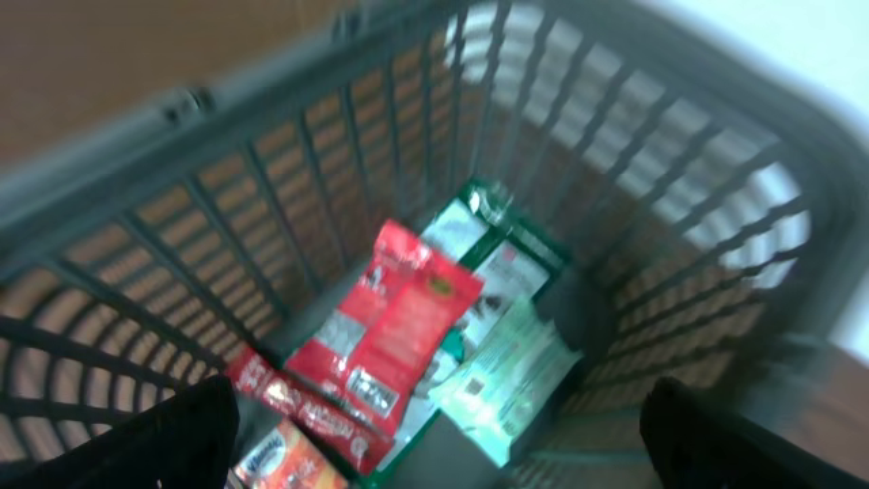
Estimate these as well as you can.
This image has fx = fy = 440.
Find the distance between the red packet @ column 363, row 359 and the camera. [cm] The camera is 37.4 cm from the red packet @ column 363, row 359.
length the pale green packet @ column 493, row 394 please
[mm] I make the pale green packet @ column 493, row 394 about 124 mm.
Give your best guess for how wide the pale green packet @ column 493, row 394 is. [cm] It measures about 7.4 cm.
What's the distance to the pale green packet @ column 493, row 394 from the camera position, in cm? It's about 37.9 cm away.
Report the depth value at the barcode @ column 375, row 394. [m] 0.366 m from the camera.
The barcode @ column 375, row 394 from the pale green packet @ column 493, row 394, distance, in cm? Estimated: 10.1 cm.
